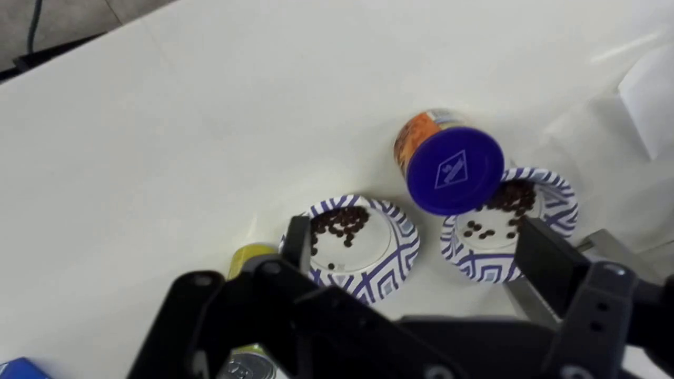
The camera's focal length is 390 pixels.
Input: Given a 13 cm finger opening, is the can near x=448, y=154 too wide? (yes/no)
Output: No
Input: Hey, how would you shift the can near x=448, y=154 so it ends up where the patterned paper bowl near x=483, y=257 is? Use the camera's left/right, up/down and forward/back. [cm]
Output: 7.7 cm to the right, 11.0 cm down, 12.7 cm forward
